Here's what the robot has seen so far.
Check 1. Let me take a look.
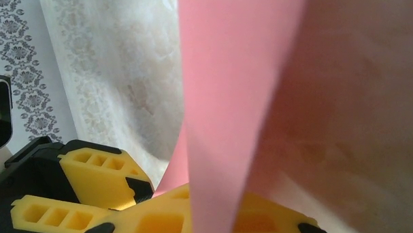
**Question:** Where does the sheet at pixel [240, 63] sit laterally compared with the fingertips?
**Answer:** Just about 1.2 cm right.

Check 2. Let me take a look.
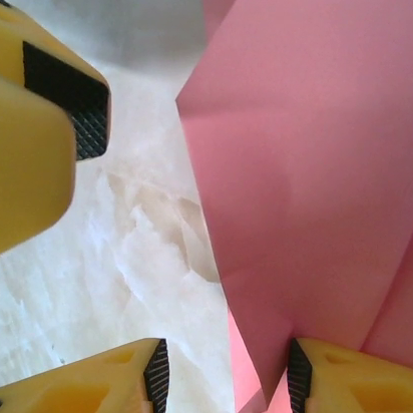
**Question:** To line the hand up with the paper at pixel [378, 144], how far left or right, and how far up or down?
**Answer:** 2.8 cm right and 5.1 cm up in the tool frame.

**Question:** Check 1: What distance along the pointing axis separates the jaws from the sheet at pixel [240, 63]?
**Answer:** It's 2.6 cm.

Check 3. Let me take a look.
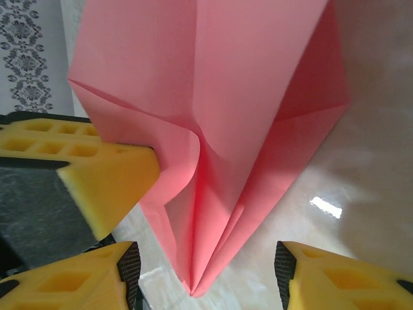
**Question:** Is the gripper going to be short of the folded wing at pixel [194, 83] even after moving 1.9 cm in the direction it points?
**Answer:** Yes.

